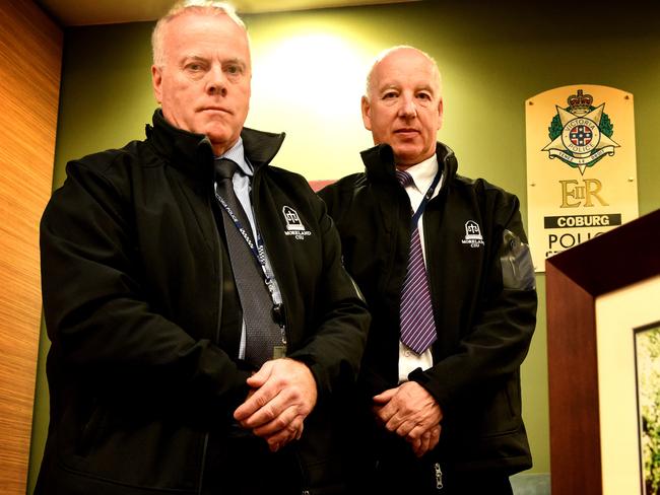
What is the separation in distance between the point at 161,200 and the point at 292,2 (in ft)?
8.01

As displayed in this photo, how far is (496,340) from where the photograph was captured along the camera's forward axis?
1896mm

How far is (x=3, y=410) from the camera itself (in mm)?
3387

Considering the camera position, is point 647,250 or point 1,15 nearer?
point 647,250

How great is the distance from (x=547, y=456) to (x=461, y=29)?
5.96 ft

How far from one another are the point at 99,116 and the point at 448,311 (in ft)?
8.05

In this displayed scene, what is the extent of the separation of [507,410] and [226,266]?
0.76 m

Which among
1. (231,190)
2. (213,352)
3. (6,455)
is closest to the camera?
(213,352)

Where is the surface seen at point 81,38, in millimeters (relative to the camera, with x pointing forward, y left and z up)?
(4016, 1161, 981)

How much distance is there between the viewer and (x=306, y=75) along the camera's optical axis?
12.4 feet

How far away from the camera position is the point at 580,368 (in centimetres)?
93

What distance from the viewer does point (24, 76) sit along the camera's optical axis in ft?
11.9

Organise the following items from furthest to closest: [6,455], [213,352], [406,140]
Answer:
[6,455]
[406,140]
[213,352]

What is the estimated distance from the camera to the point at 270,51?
3830 millimetres

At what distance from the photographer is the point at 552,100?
357cm

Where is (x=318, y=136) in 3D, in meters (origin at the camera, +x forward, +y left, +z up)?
(3.72, 0.05, 0.48)

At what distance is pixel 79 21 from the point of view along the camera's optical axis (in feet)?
13.1

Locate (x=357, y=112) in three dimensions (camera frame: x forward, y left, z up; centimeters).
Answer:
(371, -12, 59)

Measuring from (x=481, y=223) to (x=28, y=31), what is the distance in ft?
8.10

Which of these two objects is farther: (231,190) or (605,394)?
(231,190)

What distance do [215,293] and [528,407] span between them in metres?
2.12

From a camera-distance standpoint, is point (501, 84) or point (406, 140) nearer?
point (406, 140)

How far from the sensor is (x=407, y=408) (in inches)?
70.7
